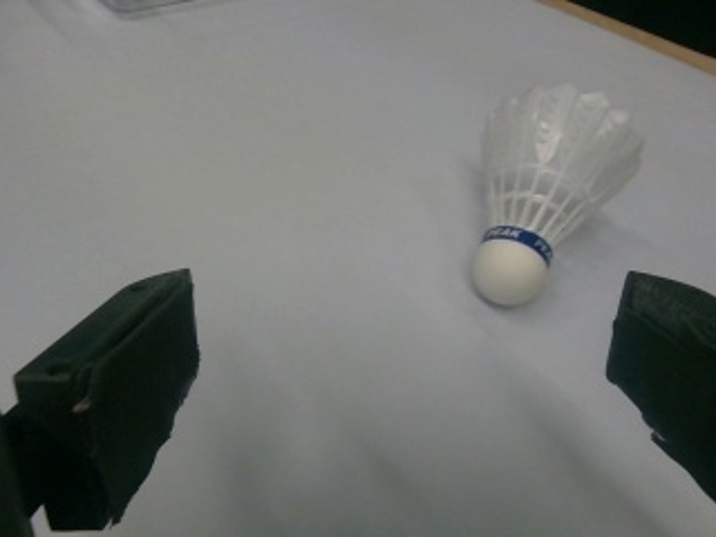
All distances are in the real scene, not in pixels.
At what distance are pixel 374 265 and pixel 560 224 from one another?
0.070 meters

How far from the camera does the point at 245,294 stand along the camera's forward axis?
17.5 centimetres

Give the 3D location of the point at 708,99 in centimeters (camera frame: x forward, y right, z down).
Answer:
(31.5, 22.7, -11.0)

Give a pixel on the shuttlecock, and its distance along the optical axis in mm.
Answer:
[547, 191], 176 mm

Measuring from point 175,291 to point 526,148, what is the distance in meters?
0.145

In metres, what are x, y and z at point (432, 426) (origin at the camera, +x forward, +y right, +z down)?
(0.149, 0.023, 0.048)

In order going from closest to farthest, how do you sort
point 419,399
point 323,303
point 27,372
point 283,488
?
point 27,372
point 283,488
point 419,399
point 323,303

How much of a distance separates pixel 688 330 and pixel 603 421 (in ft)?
0.315

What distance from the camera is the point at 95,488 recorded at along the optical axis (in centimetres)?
6.2

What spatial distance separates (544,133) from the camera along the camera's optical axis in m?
0.180

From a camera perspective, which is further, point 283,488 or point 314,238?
point 314,238

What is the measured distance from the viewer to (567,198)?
0.176 metres

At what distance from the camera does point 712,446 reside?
0.229 ft

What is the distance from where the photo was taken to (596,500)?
13.9 centimetres

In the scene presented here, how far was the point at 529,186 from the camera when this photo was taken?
0.582 ft

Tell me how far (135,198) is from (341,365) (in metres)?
0.116

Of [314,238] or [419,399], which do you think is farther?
[314,238]

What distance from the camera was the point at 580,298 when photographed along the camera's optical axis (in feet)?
0.619
